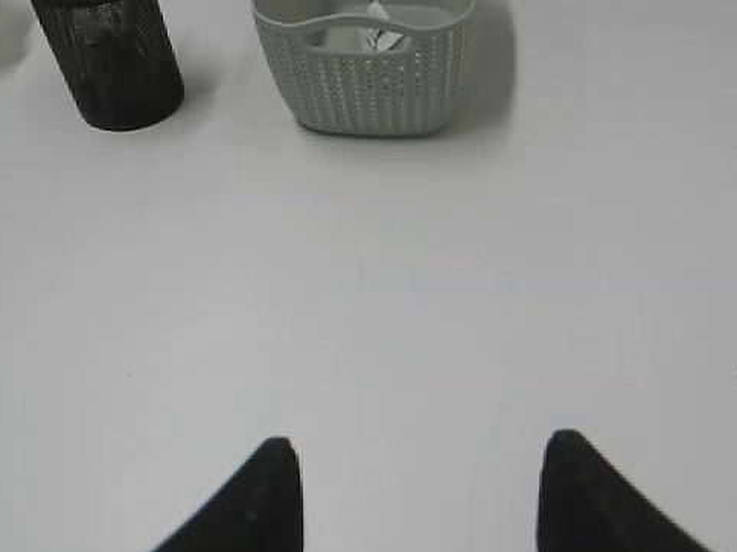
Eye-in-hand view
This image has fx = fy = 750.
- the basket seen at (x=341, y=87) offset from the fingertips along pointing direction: 41.4 centimeters.
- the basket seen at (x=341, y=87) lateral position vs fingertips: 4.6 centimeters left.
